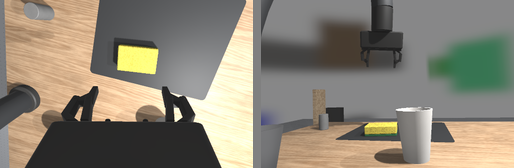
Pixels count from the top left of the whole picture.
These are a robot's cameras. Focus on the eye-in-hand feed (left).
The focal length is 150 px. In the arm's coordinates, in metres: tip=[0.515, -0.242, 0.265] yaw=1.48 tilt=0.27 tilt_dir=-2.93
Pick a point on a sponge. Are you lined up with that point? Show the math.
Sponge: at (137, 58)
Going straight down, the gripper lands at: (139, 58)
Gap right in the image ~ -0.006 m
Gap up in the image ~ 0.000 m
Image right, in the arm's axes = (cos(yaw), sin(yaw)) = (cos(1.48), sin(1.48)) = (0.091, 0.996)
Image up, in the arm's axes = (-sin(yaw), cos(yaw)) = (-0.996, 0.091)
Move = gap right * image right + gap up * image up = -0.006 * (0.091, 0.996) + 0.000 * (-0.996, 0.091) = (-0.001, -0.006) m
New position = tip + move = (0.515, -0.242) + (-0.001, -0.006) = (0.514, -0.248) m
Length of the move = sqrt((-0.001)**2 + (-0.006)**2) = 0.006 m
Lined up (within 0.02 m)? 0.006 < 0.02, so yes
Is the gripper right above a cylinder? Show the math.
Cylinder: at (38, 11)
Going straight down, the gripper lands at: (139, 58)
Gap right in the image ~ -0.224 m
Gap up in the image ~ 0.110 m
Image right, in the arm's axes = (cos(yaw), sin(yaw)) = (cos(1.48), sin(1.48)) = (0.091, 0.996)
Image up, in the arm's axes = (-sin(yaw), cos(yaw)) = (-0.996, 0.091)
Move = gap right * image right + gap up * image up = -0.224 * (0.091, 0.996) + 0.110 * (-0.996, 0.091) = (-0.130, -0.213) m
New position = tip + move = (0.515, -0.242) + (-0.130, -0.213) = (0.385, -0.455) m
Length of the move = sqrt((-0.130)**2 + (-0.213)**2) = 0.250 m
Lined up (within 0.02 m)? 0.250 >= 0.02, so no
